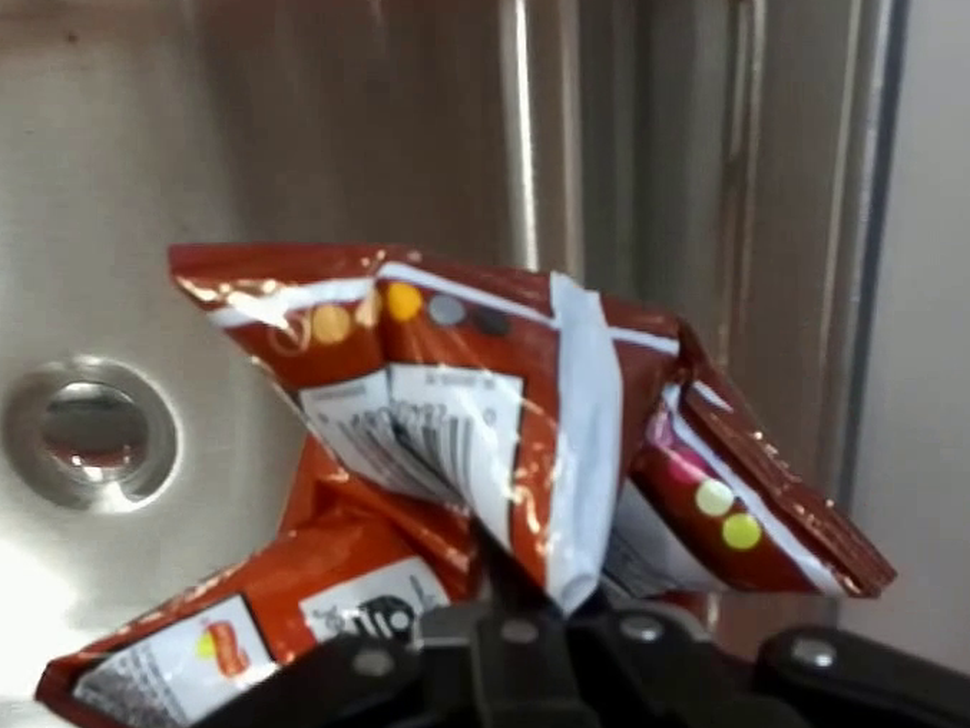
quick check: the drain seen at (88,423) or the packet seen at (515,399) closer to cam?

the packet

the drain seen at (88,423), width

3 inches

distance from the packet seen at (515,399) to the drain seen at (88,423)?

12 inches

